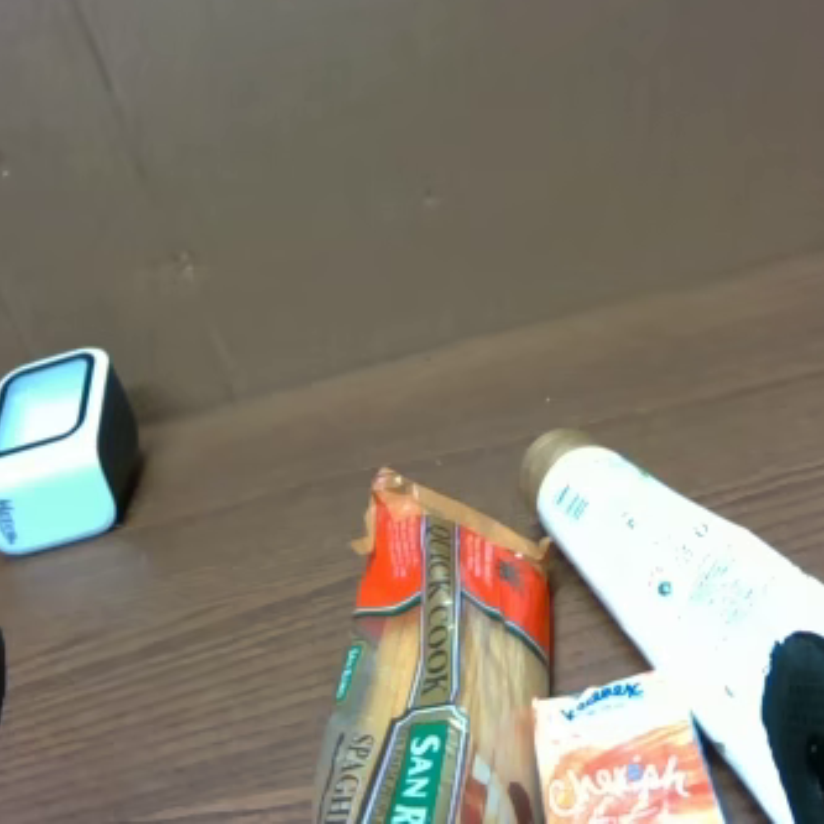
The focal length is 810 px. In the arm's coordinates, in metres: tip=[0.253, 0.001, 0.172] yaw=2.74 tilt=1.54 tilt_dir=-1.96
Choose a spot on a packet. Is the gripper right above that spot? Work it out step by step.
Packet: pixel (426, 758)
Spot straight below the gripper: below the image
Gap right in the image: about -0.024 m
Gap up in the image: about 0.090 m
Image right, in the arm's axes = (cos(yaw), sin(yaw)) = (cos(2.74), sin(2.74)) = (-0.920, 0.391)
Image up, in the arm's axes = (-sin(yaw), cos(yaw)) = (-0.391, -0.920)
Move = gap right * image right + gap up * image up = -0.024 * (-0.920, 0.391) + 0.090 * (-0.391, -0.920) = (-0.013, -0.092) m
Target = tip + move = (0.253, 0.001) + (-0.013, -0.092) = (0.240, -0.091) m
Length of the move = sqrt((-0.013)^2 + (-0.092)^2) = 0.093 m
Lined up (within 0.02 m)? 0.093 >= 0.02, so no
